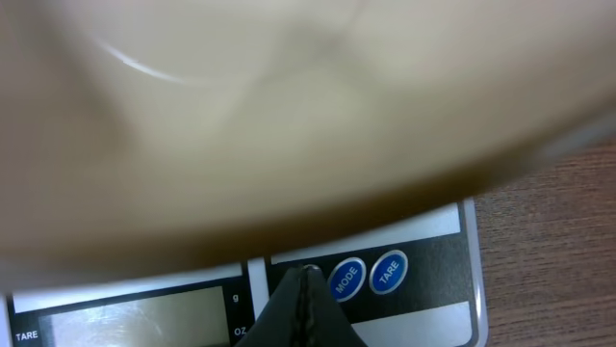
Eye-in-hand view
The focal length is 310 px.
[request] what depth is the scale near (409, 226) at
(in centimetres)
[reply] I'd say 10.4 cm.
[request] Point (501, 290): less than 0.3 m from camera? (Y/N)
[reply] Y
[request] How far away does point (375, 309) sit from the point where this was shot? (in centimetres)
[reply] 10.2 cm or so.
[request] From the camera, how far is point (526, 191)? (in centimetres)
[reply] Looks like 13.4 cm.
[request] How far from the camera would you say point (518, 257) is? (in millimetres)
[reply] Its depth is about 130 mm.
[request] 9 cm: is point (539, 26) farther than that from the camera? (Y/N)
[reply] Y
